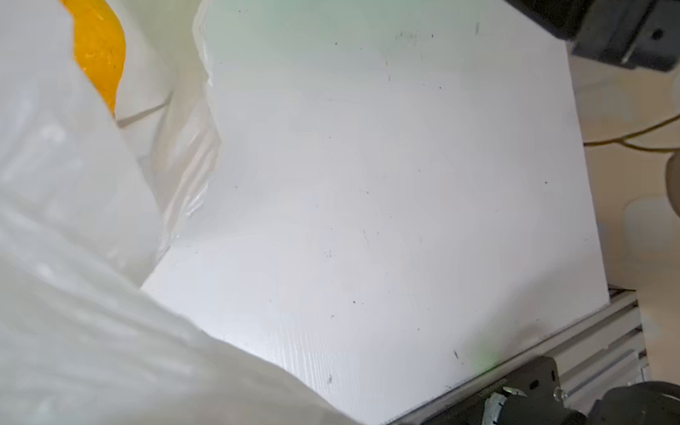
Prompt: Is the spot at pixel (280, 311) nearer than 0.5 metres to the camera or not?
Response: Yes.

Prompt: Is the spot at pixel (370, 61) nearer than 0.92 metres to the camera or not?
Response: Yes.

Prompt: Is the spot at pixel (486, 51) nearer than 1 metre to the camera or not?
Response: Yes.

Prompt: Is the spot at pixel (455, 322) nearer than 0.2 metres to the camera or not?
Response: No.

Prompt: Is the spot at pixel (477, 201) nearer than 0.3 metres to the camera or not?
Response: No.

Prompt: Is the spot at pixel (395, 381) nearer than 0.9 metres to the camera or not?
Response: Yes.

